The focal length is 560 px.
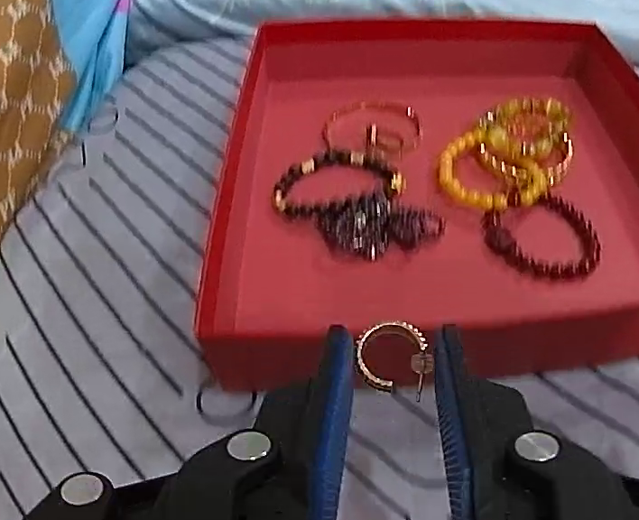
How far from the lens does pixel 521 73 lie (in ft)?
1.200

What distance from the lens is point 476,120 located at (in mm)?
338

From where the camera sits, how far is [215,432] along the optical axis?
0.726 feet

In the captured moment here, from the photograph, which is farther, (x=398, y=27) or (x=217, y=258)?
(x=398, y=27)

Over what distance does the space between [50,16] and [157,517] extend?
36.4 cm

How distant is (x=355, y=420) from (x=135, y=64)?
388mm

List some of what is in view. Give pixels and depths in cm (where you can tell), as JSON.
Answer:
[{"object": "red tray", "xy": [482, 332], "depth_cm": 19.3}, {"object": "gold hoop earring", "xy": [383, 357]}]

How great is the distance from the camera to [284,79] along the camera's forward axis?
0.376 metres

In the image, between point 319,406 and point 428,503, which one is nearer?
point 319,406

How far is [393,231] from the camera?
0.904ft

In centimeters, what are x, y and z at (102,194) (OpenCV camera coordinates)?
(-13.2, -3.6, 31.6)

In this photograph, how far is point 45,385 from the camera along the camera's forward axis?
237mm

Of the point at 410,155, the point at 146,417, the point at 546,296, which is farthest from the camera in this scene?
the point at 410,155

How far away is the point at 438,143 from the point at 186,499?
0.291 m

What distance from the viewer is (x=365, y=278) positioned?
0.267 metres

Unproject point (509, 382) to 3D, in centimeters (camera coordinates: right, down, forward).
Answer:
(7.9, 5.4, 22.4)

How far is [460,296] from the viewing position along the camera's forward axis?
10.06 inches

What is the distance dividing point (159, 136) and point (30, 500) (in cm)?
23.9
